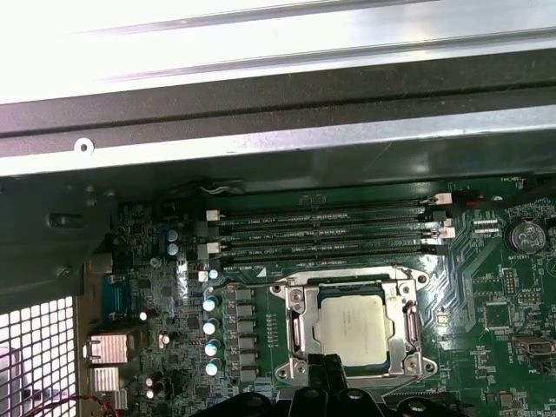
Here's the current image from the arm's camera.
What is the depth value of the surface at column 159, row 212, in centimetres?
Looks like 23.7 centimetres.
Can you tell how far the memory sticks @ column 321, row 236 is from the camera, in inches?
Depth: 8.9 inches.
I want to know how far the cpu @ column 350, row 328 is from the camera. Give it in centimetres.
Maybe 21.4 centimetres.
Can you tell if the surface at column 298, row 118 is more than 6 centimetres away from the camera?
yes
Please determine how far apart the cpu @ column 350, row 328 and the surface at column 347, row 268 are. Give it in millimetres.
It's about 37 millimetres.
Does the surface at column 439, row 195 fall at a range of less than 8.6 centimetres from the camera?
no
